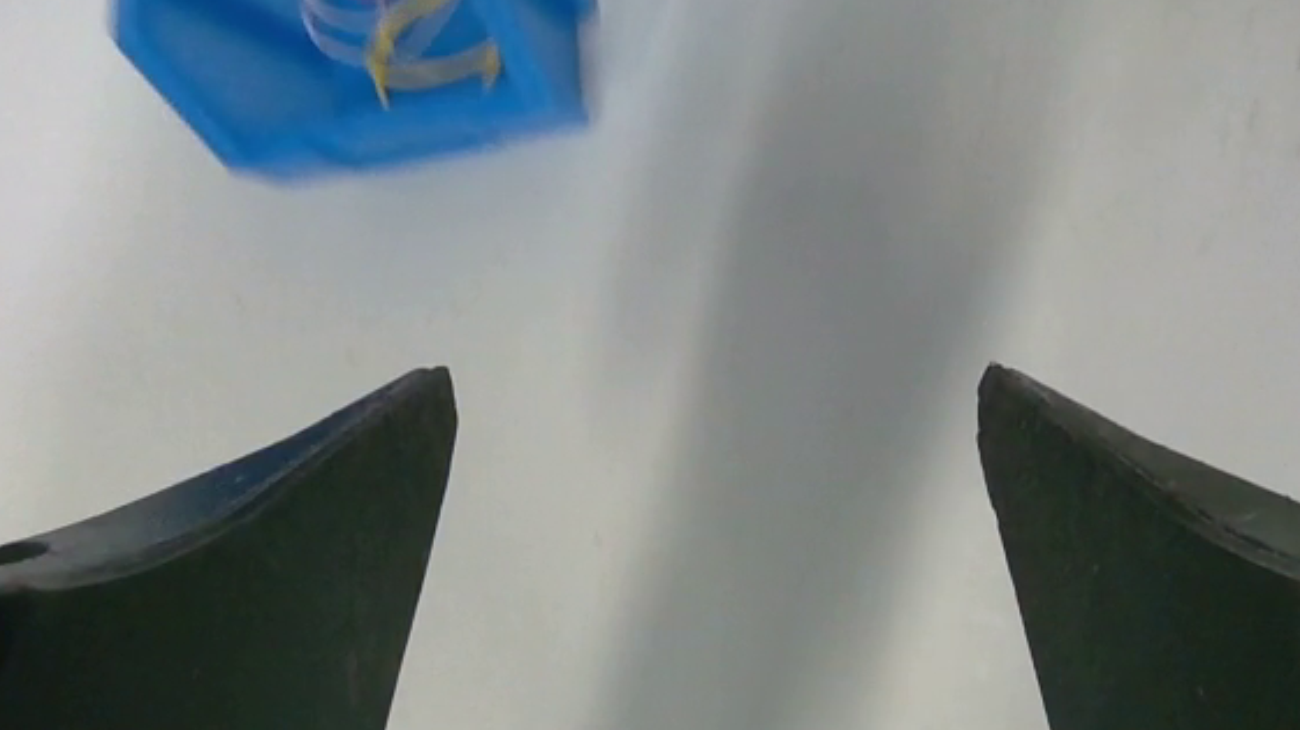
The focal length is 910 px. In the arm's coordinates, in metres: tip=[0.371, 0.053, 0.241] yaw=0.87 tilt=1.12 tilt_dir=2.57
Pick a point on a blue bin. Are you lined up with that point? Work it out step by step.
Blue bin: pixel (212, 28)
Spot straight below the gripper: (861, 440)
Offset right in the image ≈ -0.247 m
Offset up in the image ≈ 0.164 m
Image right, in the arm's axes = (cos(yaw), sin(yaw)) = (cos(0.87), sin(0.87)) = (0.645, 0.764)
Image up, in the arm's axes = (-sin(yaw), cos(yaw)) = (-0.764, 0.645)
Move = offset right × image right + offset up × image up = -0.247 × (0.645, 0.764) + 0.164 × (-0.764, 0.645) = (-0.285, -0.083) m
Goal = tip + move = (0.371, 0.053) + (-0.285, -0.083) = (0.086, -0.030) m
Length of the move = √((-0.285)² + (-0.083)²) = 0.297 m
Lined up (within 0.02 m)? 0.297 ≥ 0.02, so no
